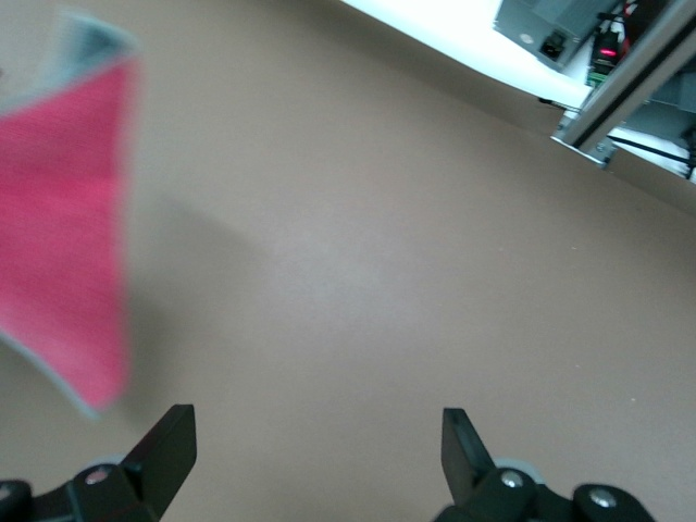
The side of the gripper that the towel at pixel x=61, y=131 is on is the left.
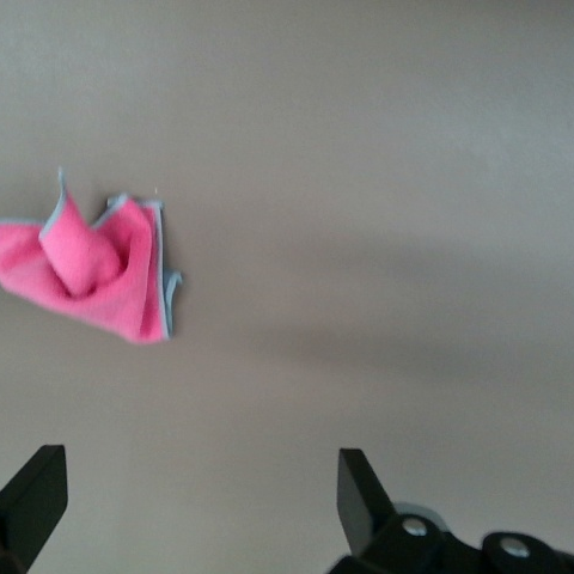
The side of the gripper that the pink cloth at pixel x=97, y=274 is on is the left.
